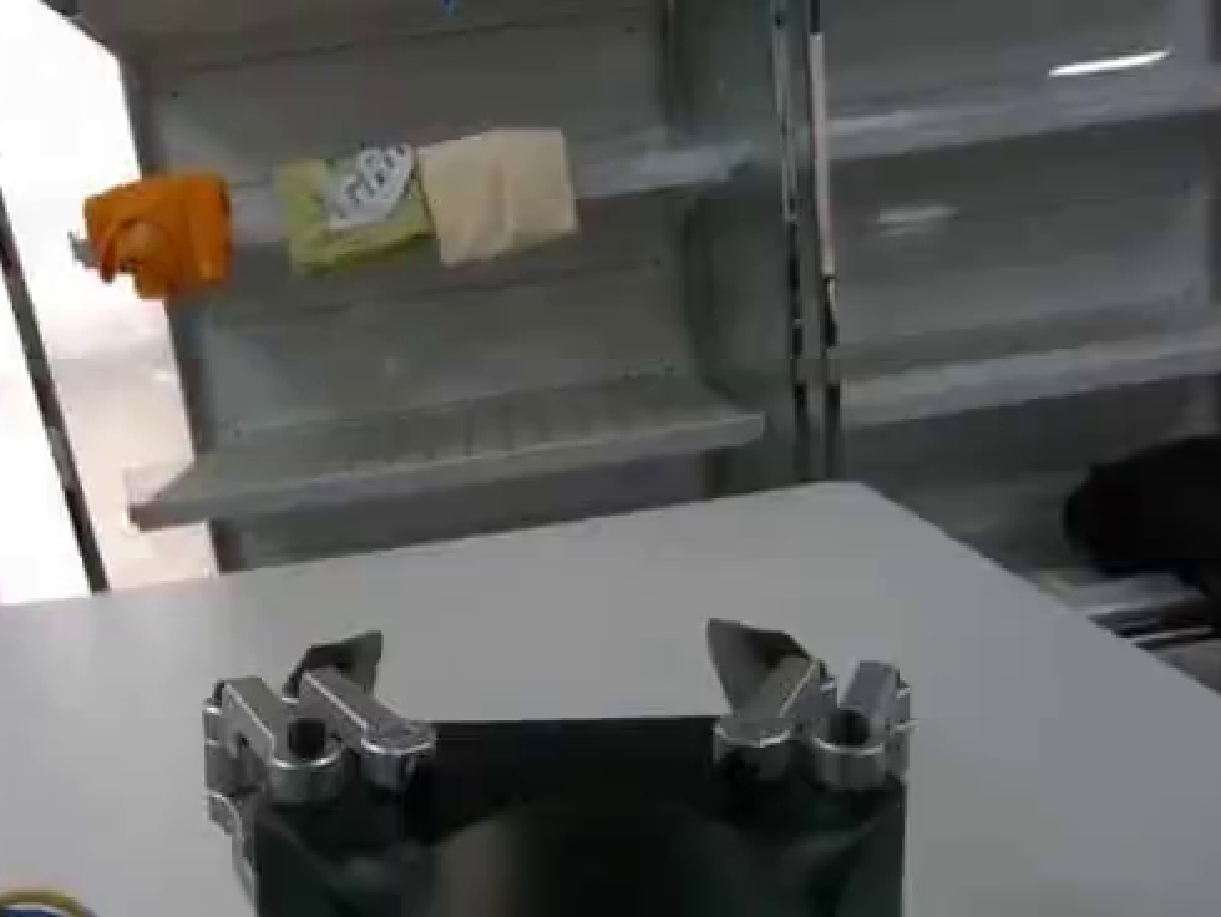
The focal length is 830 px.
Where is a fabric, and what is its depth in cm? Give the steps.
Position in the image: (158, 220)
Edges: (96, 246), (229, 227)
Size in the image = √((229 − 96)² + (246 − 227)²) = 134 px
Physical size ≈ 17.7 cm
Distance from the camera = focal length × physical size ÷ size in the image = 830 × 17.7 ÷ 134 = 109.6 cm
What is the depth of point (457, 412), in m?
1.460
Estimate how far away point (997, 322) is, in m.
1.543
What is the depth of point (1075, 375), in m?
1.189
